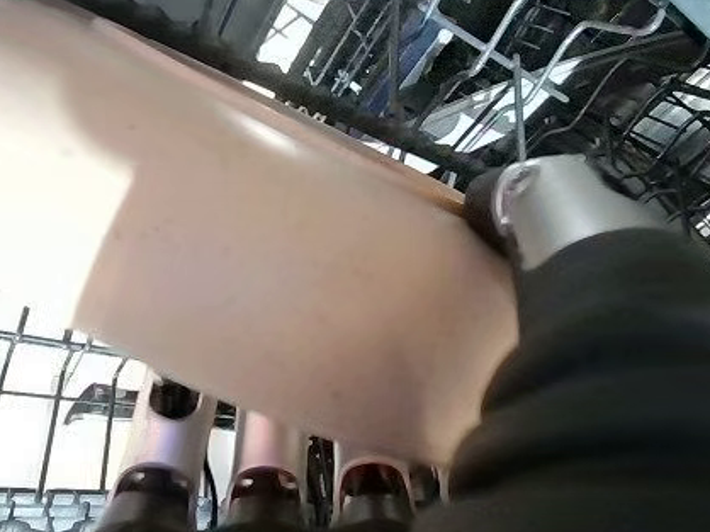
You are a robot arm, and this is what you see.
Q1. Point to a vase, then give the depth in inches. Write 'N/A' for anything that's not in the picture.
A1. N/A

